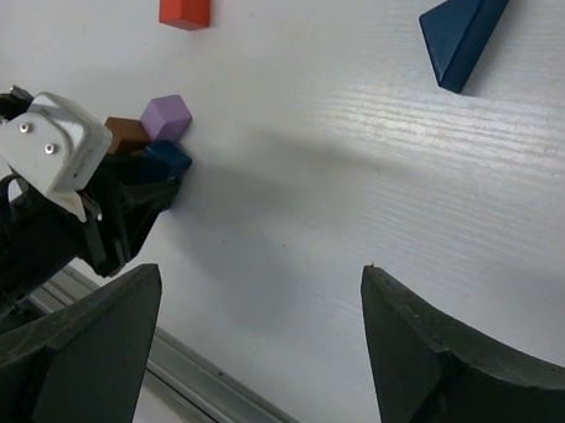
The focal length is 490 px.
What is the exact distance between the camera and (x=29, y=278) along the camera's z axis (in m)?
0.310

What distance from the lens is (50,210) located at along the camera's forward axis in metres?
0.307

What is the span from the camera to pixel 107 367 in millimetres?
104

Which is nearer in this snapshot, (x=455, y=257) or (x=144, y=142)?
(x=455, y=257)

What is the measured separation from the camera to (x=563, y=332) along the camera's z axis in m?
0.244

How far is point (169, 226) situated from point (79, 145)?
20.1 centimetres

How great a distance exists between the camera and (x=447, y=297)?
282mm

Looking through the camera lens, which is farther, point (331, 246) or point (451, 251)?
point (331, 246)

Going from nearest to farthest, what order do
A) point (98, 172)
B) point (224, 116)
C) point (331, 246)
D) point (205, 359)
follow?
point (98, 172) → point (331, 246) → point (224, 116) → point (205, 359)

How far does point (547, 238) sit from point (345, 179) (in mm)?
125

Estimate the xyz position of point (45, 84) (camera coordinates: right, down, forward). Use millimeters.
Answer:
(-292, -156, 592)

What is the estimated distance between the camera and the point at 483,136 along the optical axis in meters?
0.265

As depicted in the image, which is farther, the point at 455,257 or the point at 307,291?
the point at 307,291

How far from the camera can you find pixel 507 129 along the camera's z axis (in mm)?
257

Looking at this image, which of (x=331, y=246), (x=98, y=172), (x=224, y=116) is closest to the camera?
(x=98, y=172)

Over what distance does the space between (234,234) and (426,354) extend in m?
0.316

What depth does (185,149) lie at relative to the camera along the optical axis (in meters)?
0.428

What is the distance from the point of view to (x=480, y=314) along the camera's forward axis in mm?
270

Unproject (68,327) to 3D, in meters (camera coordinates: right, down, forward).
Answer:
(-0.041, 0.022, 0.092)

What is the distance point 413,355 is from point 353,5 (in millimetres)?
273

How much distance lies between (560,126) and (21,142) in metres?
0.275

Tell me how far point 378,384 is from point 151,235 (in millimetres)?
375

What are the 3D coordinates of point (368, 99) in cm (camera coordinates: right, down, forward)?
(5.4, -7.1, 30.8)
